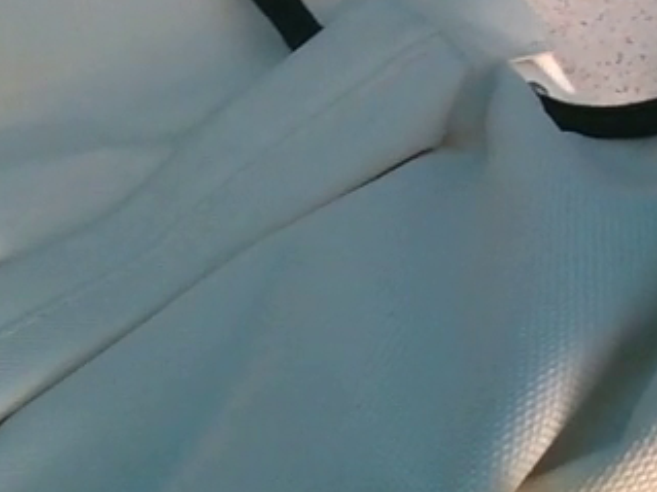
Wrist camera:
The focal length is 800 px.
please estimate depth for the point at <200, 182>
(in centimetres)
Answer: Close to 27.3 centimetres.
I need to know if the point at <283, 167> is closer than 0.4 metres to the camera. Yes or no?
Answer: Yes
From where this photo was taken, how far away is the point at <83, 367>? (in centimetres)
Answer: That's 26.0 centimetres.
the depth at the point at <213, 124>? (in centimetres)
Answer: Close to 28.1 centimetres.
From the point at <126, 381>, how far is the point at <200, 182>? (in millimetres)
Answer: My estimate is 68 millimetres.
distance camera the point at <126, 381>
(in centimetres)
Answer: 24.9 centimetres.
